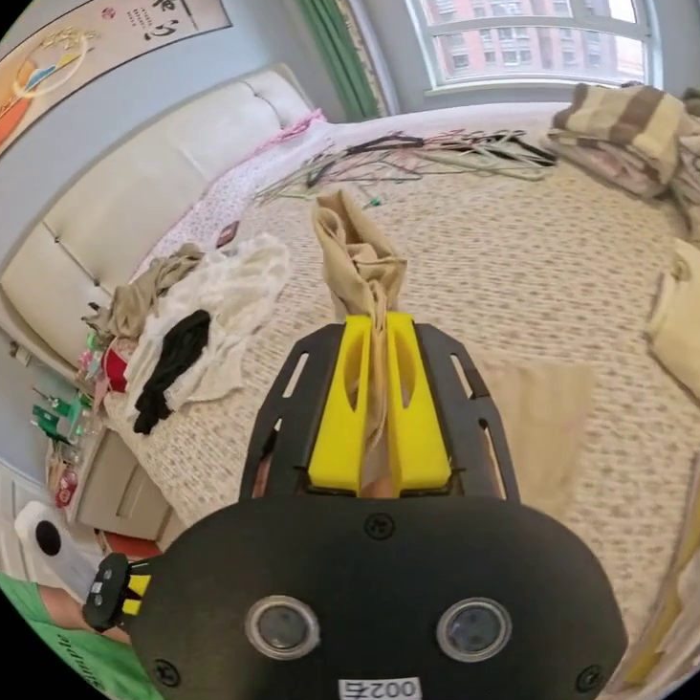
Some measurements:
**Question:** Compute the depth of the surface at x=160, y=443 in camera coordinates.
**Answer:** 50.6 cm

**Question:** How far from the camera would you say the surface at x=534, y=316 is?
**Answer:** 34.3 cm

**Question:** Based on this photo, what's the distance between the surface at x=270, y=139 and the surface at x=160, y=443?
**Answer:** 162.2 cm

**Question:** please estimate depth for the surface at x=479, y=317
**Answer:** 38.3 cm

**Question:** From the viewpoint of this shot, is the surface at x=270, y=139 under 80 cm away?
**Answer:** no

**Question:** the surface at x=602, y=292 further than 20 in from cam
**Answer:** no

